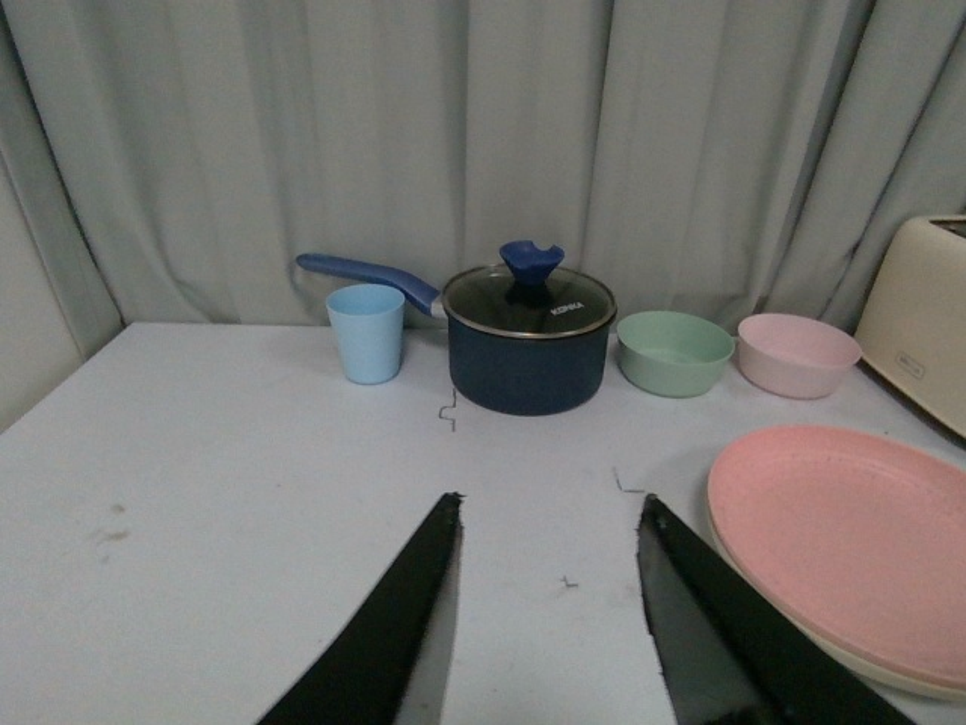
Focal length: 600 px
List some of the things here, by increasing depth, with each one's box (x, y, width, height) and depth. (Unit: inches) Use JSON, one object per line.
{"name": "pink plate", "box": [708, 426, 258, 273], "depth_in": 16.9}
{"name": "dark blue saucepan", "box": [296, 240, 321, 175], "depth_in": 20.7}
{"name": "light blue cup", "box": [326, 284, 79, 101], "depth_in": 22.3}
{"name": "beige toaster", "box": [854, 216, 112, 221], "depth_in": 23.5}
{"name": "gray curtain", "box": [2, 0, 964, 328], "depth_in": 23.6}
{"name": "gray curtain", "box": [0, 17, 121, 341], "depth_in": 25.6}
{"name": "pink bowl", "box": [738, 314, 124, 85], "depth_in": 26.5}
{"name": "green bowl", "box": [617, 311, 118, 86], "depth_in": 26.5}

